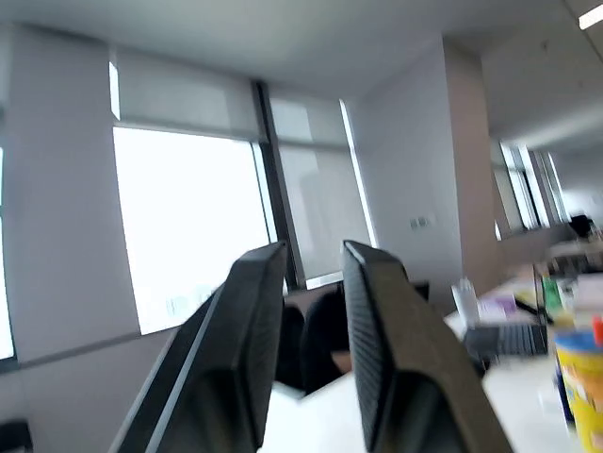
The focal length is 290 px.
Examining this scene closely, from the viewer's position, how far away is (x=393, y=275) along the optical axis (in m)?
0.074

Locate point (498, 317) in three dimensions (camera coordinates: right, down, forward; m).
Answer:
(0.799, 0.318, 1.189)

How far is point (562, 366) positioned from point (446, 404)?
0.562m

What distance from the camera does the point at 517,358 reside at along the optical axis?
81.9 centimetres

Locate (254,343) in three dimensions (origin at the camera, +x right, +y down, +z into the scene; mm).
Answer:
(-11, 23, 64)

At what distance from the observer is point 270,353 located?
0.245ft

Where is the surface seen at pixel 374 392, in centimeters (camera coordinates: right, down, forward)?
(1.6, 3.5, 6.6)

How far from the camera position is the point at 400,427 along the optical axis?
0.064m

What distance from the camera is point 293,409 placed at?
79.5 cm

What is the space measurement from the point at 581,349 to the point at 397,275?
52.6 centimetres

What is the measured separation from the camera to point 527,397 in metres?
0.633

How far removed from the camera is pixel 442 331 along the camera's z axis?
65 mm

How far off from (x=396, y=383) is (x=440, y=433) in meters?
0.011

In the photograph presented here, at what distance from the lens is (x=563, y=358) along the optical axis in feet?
1.422

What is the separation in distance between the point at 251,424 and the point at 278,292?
0.032m

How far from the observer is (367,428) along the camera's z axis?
0.236 feet

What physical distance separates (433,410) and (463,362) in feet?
0.037
